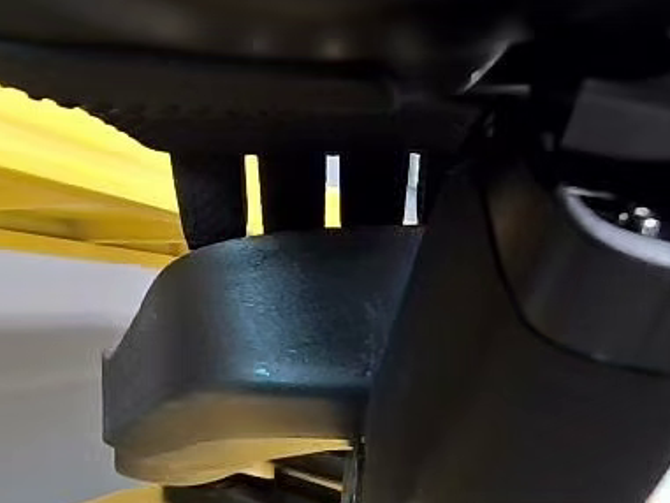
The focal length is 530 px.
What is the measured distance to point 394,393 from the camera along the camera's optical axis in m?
0.079

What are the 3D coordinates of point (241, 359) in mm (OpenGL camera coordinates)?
(-16, -18, -90)

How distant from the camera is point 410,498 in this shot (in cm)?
8.0

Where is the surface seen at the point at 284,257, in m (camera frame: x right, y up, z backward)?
(-0.009, -0.001, -0.098)

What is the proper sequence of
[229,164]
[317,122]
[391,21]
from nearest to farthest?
[391,21] → [317,122] → [229,164]

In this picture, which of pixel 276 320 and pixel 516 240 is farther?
pixel 276 320

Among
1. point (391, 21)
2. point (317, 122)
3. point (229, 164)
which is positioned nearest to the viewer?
point (391, 21)

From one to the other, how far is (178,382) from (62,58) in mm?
56

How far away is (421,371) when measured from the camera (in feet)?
0.244

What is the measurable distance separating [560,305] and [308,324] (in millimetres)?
44

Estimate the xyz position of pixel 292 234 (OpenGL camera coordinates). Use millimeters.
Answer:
(-8, 3, -100)

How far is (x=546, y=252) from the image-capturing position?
0.058 metres

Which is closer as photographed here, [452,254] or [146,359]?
[452,254]

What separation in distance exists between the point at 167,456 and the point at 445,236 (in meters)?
0.076

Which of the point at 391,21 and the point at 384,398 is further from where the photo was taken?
the point at 384,398

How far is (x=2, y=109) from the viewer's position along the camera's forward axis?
0.217 m

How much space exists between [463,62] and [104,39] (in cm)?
4.0

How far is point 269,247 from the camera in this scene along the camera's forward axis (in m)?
0.098

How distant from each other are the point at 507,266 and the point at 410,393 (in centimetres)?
2.5

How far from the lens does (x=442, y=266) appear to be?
70mm

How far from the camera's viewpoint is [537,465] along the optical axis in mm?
70

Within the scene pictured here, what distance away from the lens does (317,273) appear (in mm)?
95

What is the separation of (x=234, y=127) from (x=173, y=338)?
40 mm
